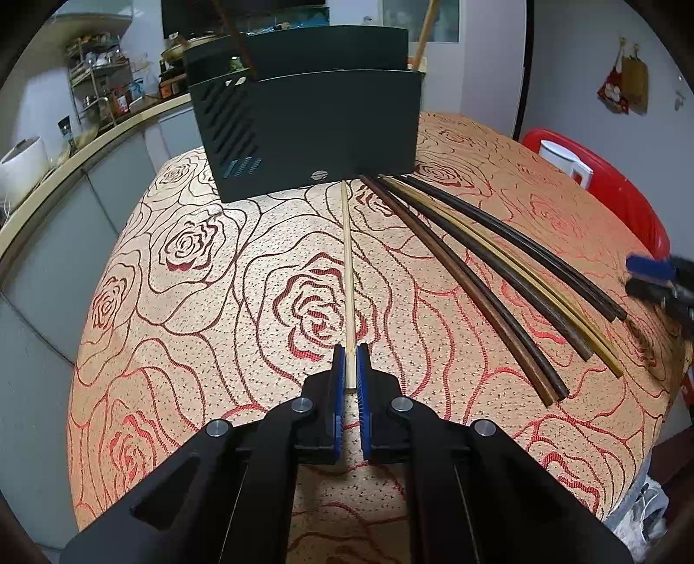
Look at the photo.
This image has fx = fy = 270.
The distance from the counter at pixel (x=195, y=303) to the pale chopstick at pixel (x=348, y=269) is 10.5 centimetres.
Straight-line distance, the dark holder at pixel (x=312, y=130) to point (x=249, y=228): 10.4 centimetres.
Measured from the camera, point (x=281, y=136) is 20.5 centimetres away.
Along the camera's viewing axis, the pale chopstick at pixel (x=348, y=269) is 17.1 centimetres out.
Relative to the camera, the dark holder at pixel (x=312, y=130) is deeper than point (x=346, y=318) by 6.0 centimetres.
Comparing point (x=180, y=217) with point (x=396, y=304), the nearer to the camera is point (x=396, y=304).
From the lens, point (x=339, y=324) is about 14.5 centimetres away.
